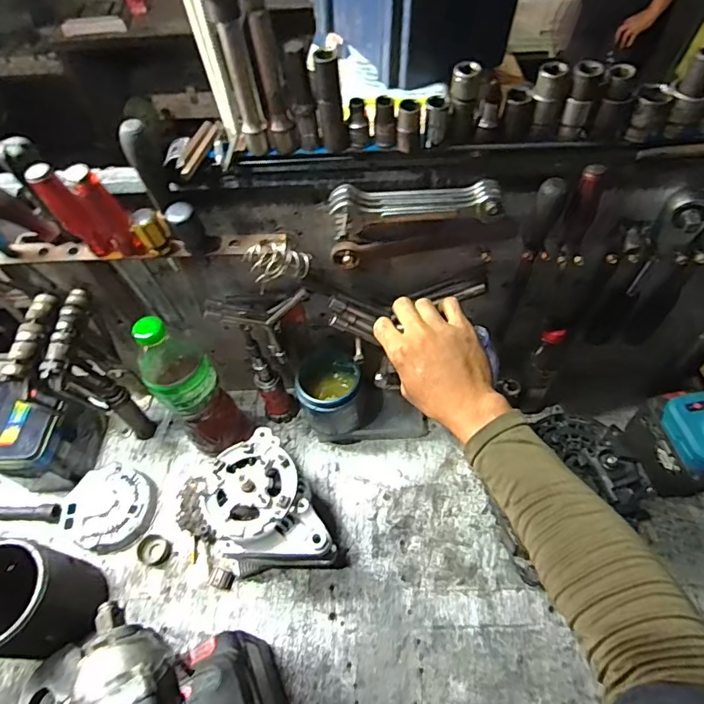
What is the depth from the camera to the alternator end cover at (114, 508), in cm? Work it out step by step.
Opposite edges: (143, 472), (78, 546)
Physical size across the view ≈ 13.5 cm
Size in pixels = √((143 - 78)² + (546 - 472)²) = 98 px
Focal length ≈ 470 px
Distance from the camera = focal length × physical size / size in pixels = 470 × 13.5 / 98 = 64.7 cm
